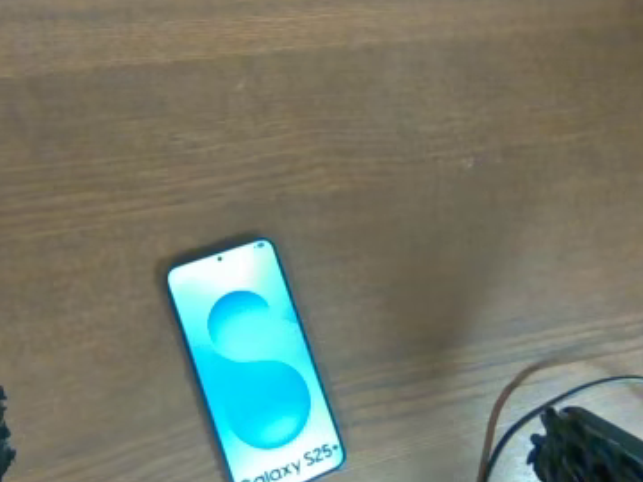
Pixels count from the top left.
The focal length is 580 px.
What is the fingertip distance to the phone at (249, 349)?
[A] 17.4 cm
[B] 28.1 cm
[B] 28.1 cm

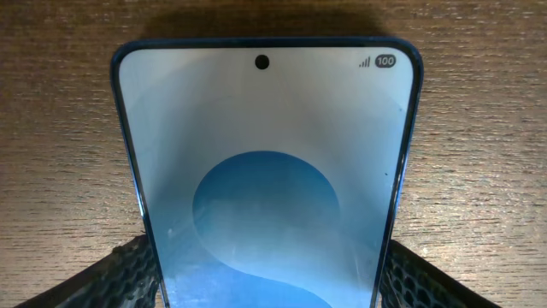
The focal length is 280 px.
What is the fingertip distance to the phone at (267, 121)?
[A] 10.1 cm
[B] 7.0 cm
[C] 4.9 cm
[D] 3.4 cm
[C] 4.9 cm

